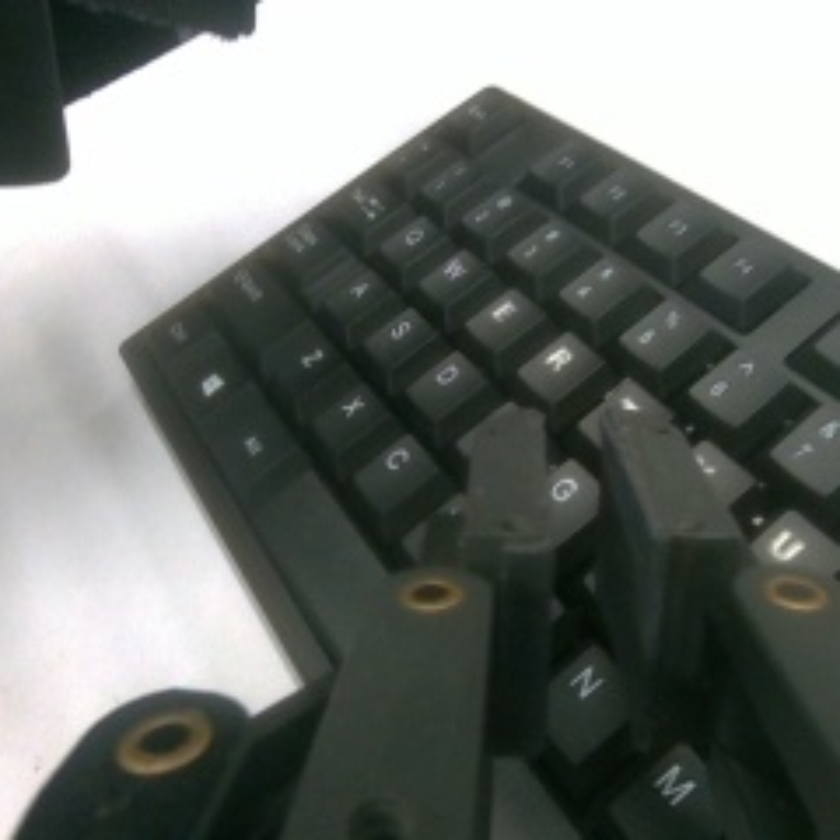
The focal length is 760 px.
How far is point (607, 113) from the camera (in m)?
0.230
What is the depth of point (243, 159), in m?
0.261
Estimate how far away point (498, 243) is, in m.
0.177
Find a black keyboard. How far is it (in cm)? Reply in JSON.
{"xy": [512, 271], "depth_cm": 17.2}
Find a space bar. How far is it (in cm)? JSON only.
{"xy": [330, 568], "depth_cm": 14.0}
